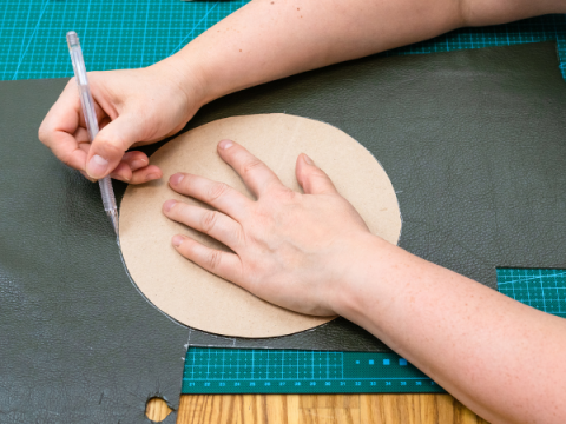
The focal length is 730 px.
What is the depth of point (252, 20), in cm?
52.9
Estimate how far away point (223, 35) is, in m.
0.528
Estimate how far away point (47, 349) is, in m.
0.475
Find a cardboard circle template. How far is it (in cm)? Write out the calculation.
Position in the image: (204, 159)
Endpoints: (136, 282), (360, 145)
Size in pixels = √((360 − 136)² + (282 − 145)²) = 263 px
True size ≈ 18.3 cm
Depth = focal length × true size / size in pixels = 730 × 18.3 / 263 = 50.8 cm
